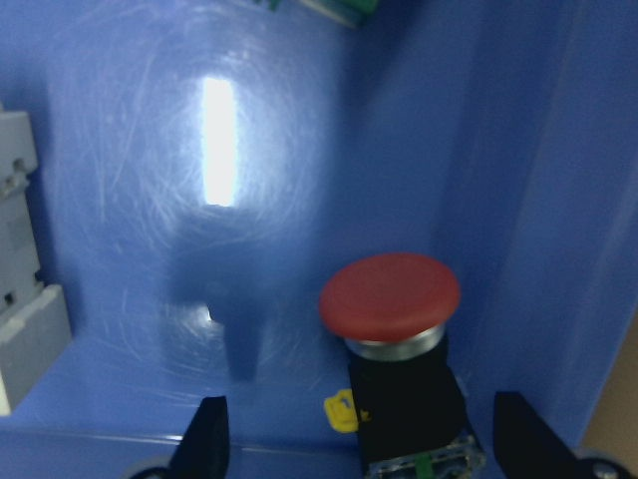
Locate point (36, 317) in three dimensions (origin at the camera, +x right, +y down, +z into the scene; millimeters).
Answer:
(-81, 22, 132)

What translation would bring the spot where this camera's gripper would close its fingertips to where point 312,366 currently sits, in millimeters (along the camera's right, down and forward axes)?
(-16, -14, 0)

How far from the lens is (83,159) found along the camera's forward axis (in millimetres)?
132

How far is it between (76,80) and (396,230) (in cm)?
10.0

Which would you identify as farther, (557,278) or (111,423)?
(111,423)

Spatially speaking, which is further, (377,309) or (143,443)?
(143,443)

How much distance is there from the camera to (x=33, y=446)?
0.529ft

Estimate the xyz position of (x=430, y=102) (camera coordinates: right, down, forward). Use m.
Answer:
(0.030, -0.039, 0.130)

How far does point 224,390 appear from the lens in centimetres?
16.2

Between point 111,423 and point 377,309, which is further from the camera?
point 111,423

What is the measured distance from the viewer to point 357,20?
110 millimetres

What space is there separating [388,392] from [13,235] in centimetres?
11.4

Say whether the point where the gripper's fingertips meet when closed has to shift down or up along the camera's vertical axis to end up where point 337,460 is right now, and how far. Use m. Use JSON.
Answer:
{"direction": "down", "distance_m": 0.024}

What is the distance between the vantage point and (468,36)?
4.88 inches

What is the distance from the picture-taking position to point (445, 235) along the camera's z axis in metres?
0.144

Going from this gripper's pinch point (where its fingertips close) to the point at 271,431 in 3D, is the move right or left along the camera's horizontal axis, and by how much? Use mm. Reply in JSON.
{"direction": "left", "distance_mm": 31}

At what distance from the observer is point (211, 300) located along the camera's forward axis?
0.149 metres

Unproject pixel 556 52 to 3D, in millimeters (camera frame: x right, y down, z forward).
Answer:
(64, -52, 126)

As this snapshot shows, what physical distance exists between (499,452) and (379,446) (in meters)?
0.039

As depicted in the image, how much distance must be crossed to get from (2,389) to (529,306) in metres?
0.148

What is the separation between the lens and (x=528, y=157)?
135mm

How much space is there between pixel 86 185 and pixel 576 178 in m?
0.139

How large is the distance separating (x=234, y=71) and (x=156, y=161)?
3.4cm

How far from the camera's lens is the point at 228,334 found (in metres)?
0.154

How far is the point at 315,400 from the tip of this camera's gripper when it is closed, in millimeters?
16
